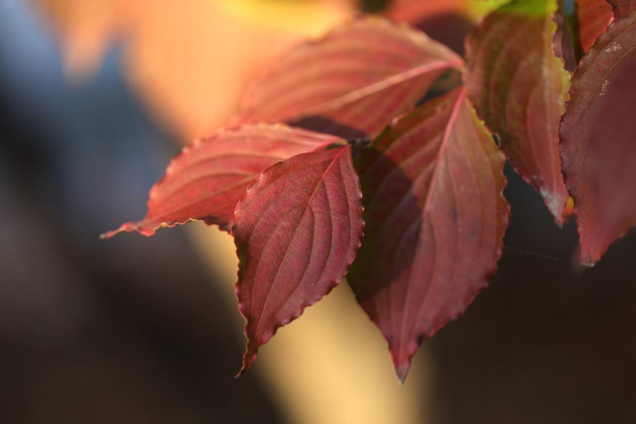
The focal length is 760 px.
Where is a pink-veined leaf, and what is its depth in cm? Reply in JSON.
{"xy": [429, 221], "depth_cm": 19.8}
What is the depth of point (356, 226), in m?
0.169
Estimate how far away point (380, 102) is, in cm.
21.7
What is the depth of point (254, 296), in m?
0.168
